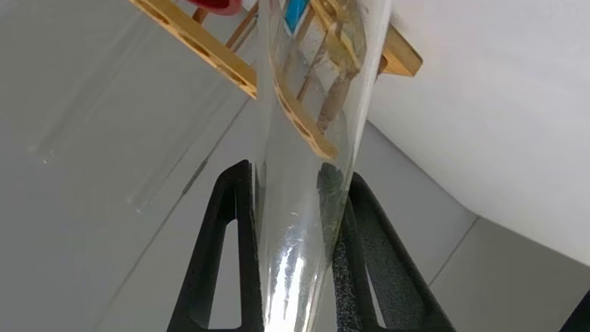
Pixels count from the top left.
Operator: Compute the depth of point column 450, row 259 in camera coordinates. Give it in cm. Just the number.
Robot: 77.4
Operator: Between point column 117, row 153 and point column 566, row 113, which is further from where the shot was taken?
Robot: point column 117, row 153
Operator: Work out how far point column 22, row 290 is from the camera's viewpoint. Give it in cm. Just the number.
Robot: 48.4
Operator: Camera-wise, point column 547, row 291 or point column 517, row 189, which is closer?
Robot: point column 517, row 189
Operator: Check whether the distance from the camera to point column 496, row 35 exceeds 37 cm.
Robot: No.
